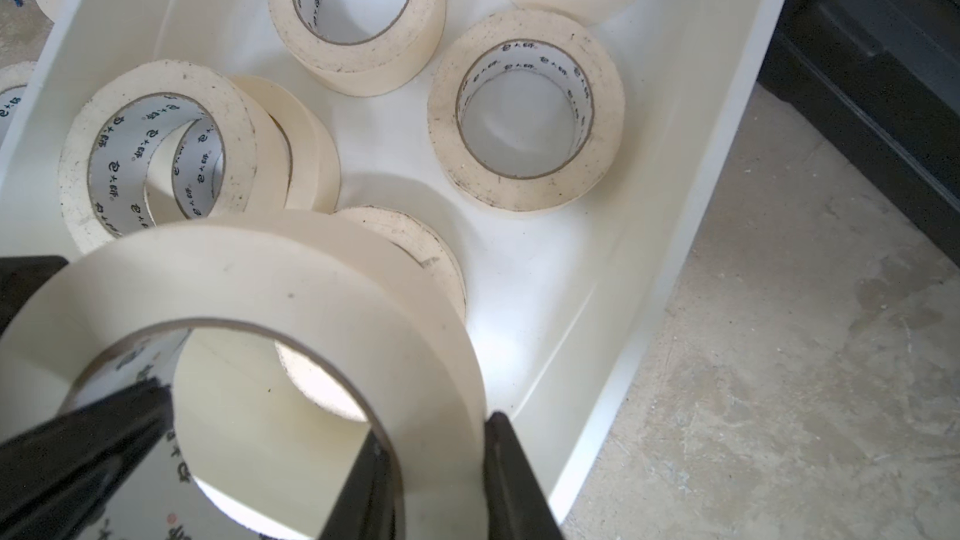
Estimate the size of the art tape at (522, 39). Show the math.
True size ~ 11.5 cm
Edge pixels: (516, 211), (536, 10)
Apparent size = sqrt((536 - 516)**2 + (211 - 10)**2) = 202 px
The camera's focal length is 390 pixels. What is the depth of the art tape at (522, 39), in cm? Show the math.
Distance from the camera = focal length * true size / apparent size = 390 * 11.5 / 202 = 22.2 cm
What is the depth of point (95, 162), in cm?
21.8
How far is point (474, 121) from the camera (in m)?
0.27
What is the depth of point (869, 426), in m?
0.23
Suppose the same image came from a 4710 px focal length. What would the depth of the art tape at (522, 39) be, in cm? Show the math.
Distance from the camera = focal length * true size / apparent size = 4710 * 11.5 / 202 = 268.1 cm
